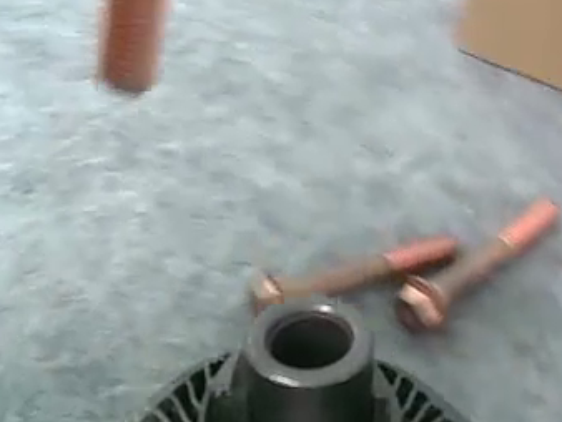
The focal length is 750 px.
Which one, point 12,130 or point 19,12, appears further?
point 19,12

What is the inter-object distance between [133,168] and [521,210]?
0.473 feet

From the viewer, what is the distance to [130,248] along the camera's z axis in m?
0.26

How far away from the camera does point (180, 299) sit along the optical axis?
0.25 metres

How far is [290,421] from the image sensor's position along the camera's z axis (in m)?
0.11

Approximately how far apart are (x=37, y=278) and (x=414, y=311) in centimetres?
12.5

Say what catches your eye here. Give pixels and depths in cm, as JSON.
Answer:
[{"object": "sleeve", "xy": [308, 409], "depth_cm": 11.1}]

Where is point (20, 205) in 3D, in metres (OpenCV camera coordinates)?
(-0.090, -0.002, 0.273)

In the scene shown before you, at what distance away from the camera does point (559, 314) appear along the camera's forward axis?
249mm

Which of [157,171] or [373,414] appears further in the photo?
[157,171]

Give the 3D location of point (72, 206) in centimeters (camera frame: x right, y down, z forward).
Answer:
(-7.3, -0.1, 27.3)

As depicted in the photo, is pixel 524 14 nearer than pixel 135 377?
No

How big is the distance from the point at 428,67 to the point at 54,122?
15.0cm

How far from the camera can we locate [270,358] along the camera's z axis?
0.376 feet

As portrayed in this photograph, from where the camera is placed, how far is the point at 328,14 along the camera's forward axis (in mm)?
329

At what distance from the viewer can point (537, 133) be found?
0.964 feet

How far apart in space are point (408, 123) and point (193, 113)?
8.4 cm

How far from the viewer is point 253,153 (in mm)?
286
